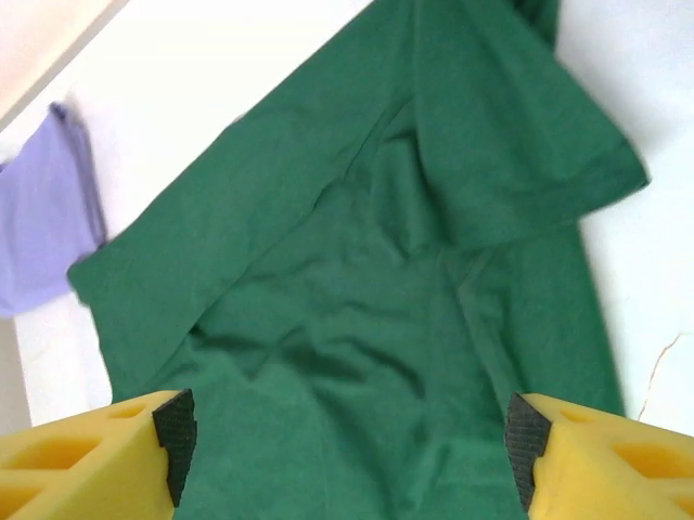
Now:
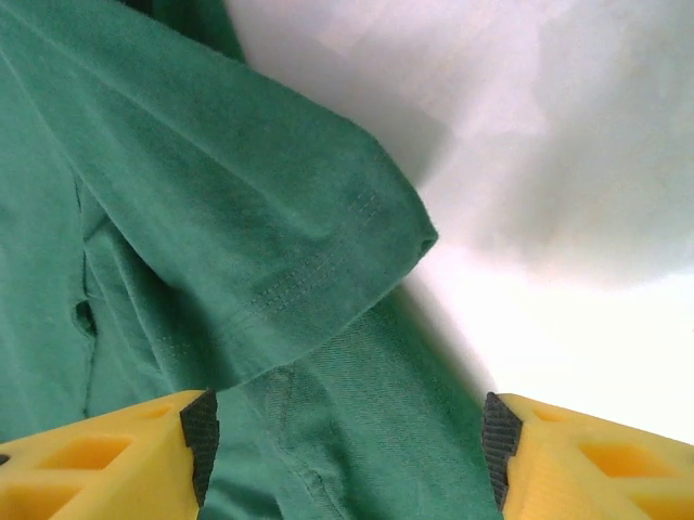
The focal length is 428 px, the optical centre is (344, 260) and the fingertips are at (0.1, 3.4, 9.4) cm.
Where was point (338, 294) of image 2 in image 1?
[562, 209]
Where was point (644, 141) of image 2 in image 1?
out of view
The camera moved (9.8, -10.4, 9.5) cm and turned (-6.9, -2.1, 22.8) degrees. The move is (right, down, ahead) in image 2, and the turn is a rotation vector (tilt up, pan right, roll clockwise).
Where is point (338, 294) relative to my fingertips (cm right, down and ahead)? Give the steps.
In image 1: (562, 209)
Lens distortion: small
With the camera's turn undone = (562, 209) rotated by (6.9, 2.1, -22.8) degrees = (540, 67)
Shift in y = 67 - 294 = -227 px
Pixels from centre = 67 - 260 = -193 px
Depth = (focal length * move down - pixels from centre * move ahead) / shift = (428 * (-10.4) - (-193) * 9.5) / (-227) = (-4451.2 - (-1833.5)) / (-227) = -2617.7 / (-227) = 11.5 cm
Right of the camera = (x - centre x) * depth / focal length = (338 - 344) * 11.5 / 428 = -0.2 cm
Down from the camera = (y - centre y) * depth / focal length = (294 - 260) * 11.5 / 428 = 0.9 cm
From the fingertips = (right, down, depth) - fingertips = (-0.2, 0.9, 11.5) - (0.1, 3.4, 9.4) = (-0.3, -2.5, 2.1) cm
Would the fingertips close on that exact spot? no
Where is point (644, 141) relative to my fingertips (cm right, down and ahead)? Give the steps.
In image 1: out of view, so can't triangulate
Depth ~ 9.2 cm
Right of the camera = (x - centre x) * depth / focal length = (644 - 344) * 9.2 / 428 = 6.4 cm
Down from the camera = (y - centre y) * depth / focal length = (141 - 260) * 9.2 / 428 = -2.6 cm
From the fingertips = (right, down, depth) - fingertips = (6.4, -2.6, 9.2) - (0.1, 3.4, 9.4) = (6.3, -6.0, -0.2) cm
Would the fingertips close on that exact spot? no
